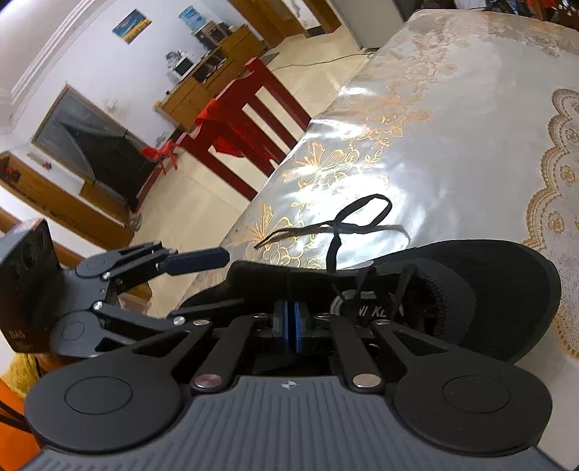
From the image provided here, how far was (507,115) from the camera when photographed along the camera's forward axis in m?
0.215

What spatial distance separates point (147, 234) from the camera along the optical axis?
2627mm

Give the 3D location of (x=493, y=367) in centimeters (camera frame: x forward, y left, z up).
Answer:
(4.9, -5.3, -3.4)

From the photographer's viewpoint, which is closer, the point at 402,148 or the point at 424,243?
the point at 424,243

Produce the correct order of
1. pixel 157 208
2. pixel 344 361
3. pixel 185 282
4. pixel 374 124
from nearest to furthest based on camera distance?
pixel 344 361, pixel 374 124, pixel 185 282, pixel 157 208

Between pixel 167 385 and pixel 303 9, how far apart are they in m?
3.504

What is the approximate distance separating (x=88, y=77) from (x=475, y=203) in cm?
410.4

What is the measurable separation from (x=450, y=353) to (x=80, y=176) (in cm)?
407.1

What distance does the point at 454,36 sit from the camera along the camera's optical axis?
314 millimetres

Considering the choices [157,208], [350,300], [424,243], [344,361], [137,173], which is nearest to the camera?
[344,361]

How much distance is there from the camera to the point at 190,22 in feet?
8.929

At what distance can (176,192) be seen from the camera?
260.5cm

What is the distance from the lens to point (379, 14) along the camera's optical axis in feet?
4.435

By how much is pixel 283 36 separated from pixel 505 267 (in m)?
4.297

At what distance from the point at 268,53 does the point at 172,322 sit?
13.611 feet

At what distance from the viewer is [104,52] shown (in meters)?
2.319

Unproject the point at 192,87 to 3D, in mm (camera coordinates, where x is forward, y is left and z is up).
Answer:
(3003, 1278, 1947)

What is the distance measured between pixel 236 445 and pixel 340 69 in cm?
239.3

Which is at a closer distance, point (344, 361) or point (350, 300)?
point (344, 361)

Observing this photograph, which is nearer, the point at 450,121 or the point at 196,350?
the point at 196,350

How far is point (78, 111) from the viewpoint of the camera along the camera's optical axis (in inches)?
96.09

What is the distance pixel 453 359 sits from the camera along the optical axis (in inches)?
2.24

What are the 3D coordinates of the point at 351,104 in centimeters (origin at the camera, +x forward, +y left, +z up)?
(37.9, -9.6, 20.4)
